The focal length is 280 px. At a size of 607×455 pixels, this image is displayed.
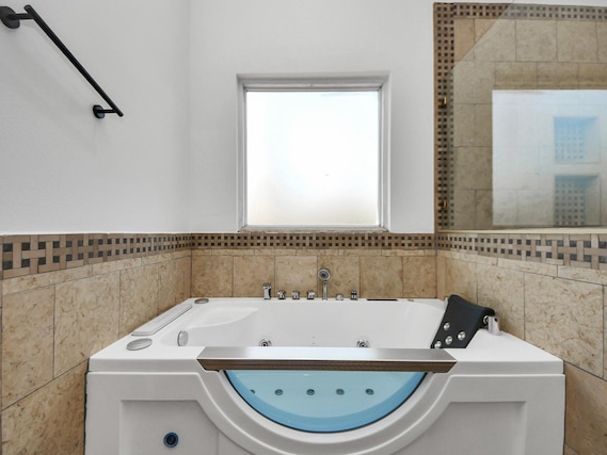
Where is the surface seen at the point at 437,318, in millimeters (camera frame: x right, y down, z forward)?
(716, 484, 1537)

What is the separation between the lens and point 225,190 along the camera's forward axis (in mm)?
1812

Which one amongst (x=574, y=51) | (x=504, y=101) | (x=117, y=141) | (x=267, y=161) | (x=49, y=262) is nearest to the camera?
(x=49, y=262)

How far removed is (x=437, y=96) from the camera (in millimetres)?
1812

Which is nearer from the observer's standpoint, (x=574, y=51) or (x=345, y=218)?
(x=574, y=51)

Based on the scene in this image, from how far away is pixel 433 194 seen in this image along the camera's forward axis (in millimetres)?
1815

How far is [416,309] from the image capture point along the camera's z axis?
5.40 feet

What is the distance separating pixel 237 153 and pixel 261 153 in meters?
0.18

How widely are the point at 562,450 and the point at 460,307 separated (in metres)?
0.54

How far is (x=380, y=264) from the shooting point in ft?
5.86

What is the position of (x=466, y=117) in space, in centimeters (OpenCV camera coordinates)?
(96, -65, 170)

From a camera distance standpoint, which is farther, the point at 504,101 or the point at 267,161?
the point at 267,161

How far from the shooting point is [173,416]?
88 centimetres

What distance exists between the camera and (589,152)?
1290 millimetres

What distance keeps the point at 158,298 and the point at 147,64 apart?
3.65ft

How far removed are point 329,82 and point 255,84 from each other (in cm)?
49

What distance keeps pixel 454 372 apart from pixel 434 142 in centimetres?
139

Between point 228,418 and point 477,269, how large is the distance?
4.12 feet

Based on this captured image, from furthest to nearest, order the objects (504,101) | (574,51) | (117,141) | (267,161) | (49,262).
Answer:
(267,161) → (504,101) → (574,51) → (117,141) → (49,262)

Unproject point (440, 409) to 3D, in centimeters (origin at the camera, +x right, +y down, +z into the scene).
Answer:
(43, 57, 90)

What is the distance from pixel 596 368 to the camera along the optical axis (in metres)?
0.84

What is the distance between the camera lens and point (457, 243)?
1590mm

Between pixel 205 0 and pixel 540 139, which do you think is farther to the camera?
pixel 205 0
